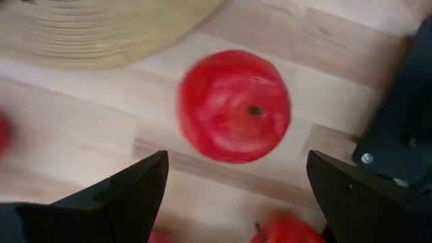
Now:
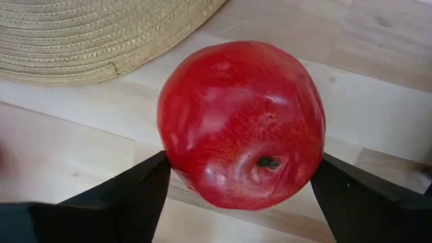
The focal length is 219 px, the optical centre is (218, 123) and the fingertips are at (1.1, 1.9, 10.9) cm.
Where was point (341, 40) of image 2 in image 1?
[298, 42]
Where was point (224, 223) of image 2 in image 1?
[208, 188]
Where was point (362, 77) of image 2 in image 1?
[313, 70]
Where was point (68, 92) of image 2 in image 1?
[83, 75]
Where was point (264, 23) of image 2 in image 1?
[245, 27]
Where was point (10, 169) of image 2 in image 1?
[21, 142]
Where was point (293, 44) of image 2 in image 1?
[265, 44]
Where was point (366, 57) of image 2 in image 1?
[315, 56]
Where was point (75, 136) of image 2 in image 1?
[85, 113]
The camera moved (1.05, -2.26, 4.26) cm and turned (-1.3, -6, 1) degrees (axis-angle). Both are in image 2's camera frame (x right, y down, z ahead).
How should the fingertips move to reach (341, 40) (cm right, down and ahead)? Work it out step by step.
Same point in image 1: (298, 42)
Lens distortion: small
With the camera's turn undone = (298, 42) rotated by (1.3, 6, -1) degrees = (324, 31)
Parallax in x = 324 − 341 = -17 px
Pixels from centre = 324 − 218 = 106 px
Depth = (focal length × move right − pixels from centre × move ahead) ÷ parallax = (219 × 1.05 − 106 × 4.26) ÷ (-17) = (229.95 − 451.56) ÷ (-17) = -221.61 ÷ (-17) = 13.0 cm
Right of the camera = (x − centre x) × depth ÷ focal length = (341 − 218) × 13.0 ÷ 219 = 7.3 cm
Down from the camera = (y − centre y) × depth ÷ focal length = (40 − 123) × 13.0 ÷ 219 = -4.9 cm
Offset = (right, down, depth) − fingertips = (7.3, -4.9, 13.0) − (1.1, 1.9, 10.9) = (6.2, -6.8, 2.1) cm
Between the fingers? no
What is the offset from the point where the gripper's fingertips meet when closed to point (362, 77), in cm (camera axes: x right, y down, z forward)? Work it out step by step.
Same point in image 1: (313, 70)
Lens distortion: small
With the camera's turn undone = (313, 70) rotated by (1.3, 6, -1) degrees = (341, 60)
Parallax in x = 341 − 362 = -21 px
Pixels from centre = 341 − 218 = 123 px
Depth = (focal length × move right − pixels from centre × move ahead) ÷ parallax = (219 × 1.05 − 123 × 4.26) ÷ (-21) = (229.95 − 523.98) ÷ (-21) = -294.03 ÷ (-21) = 14.0 cm
Right of the camera ≈ 9.4 cm
Down from the camera ≈ -2.9 cm
Offset = (right, down, depth) − fingertips = (9.4, -2.9, 14.0) − (1.1, 1.9, 10.9) = (8.3, -4.8, 3.1) cm
Between the fingers? no
